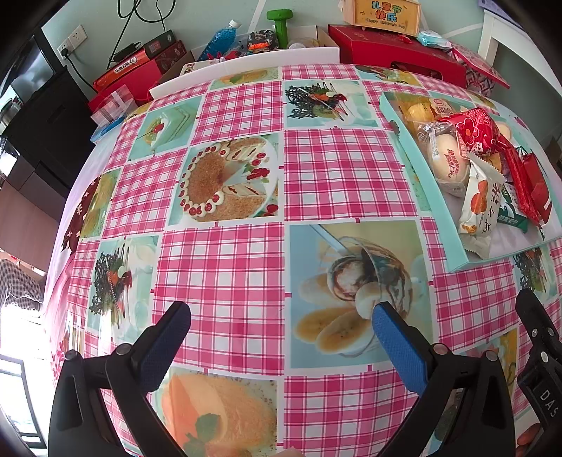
If you measured from the camera, would the spot at pixel (185, 144) or the checked tablecloth at pixel (225, 274) be closer? -> checked tablecloth at pixel (225, 274)
From the camera, how far is the spot at pixel (249, 200) in inches? -> 7.8
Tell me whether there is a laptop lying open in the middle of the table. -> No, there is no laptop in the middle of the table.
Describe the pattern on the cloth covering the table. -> It has a patchwork of pink-and-white checks and printed food pictures.
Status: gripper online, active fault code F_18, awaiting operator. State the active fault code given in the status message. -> The active fault code is F_18.
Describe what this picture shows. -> Black gripper fingers reach over a table with a patterned tablecloth, with a tray of packaged items at the right and boxes and assorted objects along the far edge.
Depth check: is the spot at pixel (388, 253) in front of the spot at pixel (165, 233) from the camera's point of view? (yes/no) -> yes
How far back from the lens is the spot at pixel (296, 354) in inches? -> 5.6
